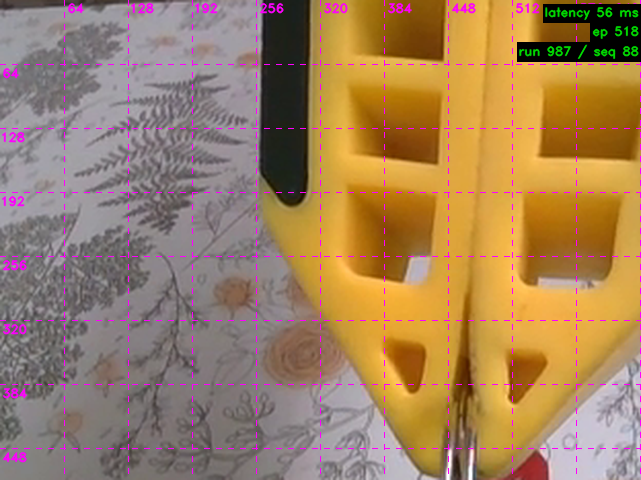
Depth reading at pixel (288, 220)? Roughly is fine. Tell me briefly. Pixel (288, 220) sits 4 inches from the camera.
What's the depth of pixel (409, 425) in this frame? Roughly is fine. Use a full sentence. In this image, the depth of pixel (409, 425) is roughly 4 inches.
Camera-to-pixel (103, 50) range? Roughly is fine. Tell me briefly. The z-distance from the camera to pixel (103, 50) is 24 inches.
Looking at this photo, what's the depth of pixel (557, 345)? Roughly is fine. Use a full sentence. The distance from the camera to pixel (557, 345) comes out to 3 inches.
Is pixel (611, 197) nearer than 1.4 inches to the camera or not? Nope
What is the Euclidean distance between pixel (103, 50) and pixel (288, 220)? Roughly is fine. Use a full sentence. Taking depth into account, pixel (103, 50) and pixel (288, 220) are 22 inches apart.
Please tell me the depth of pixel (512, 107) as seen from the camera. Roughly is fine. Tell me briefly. The photo places pixel (512, 107) at a depth of 3 inches.
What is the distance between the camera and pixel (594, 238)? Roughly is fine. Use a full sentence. Relative to the camera, pixel (594, 238) sits at a depth of 3 inches.
